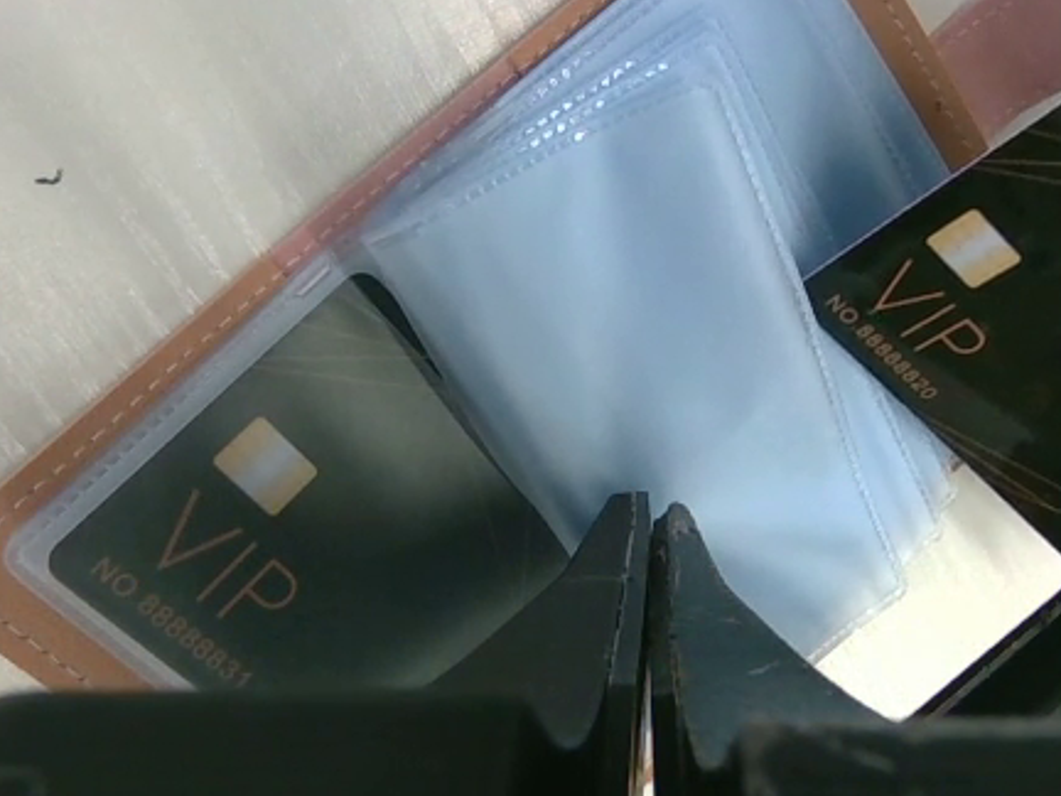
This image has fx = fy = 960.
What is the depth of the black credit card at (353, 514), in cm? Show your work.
Physical size ≈ 4.8 cm
Edges: (180, 671), (458, 421)
Size in the image = √((458 - 180)² + (671 - 421)²) = 374 px
Depth = focal length · physical size / size in the image = 960 · 4.8 / 374 = 12.3 cm
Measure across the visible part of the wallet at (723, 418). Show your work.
Physical size ≈ 10.9 cm
Edges: (454, 99), (881, 606)
Size in the image = √((881 - 454)² + (606 - 99)²) = 663 px
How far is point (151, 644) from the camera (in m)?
0.12
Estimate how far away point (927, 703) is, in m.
0.19
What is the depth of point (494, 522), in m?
0.14
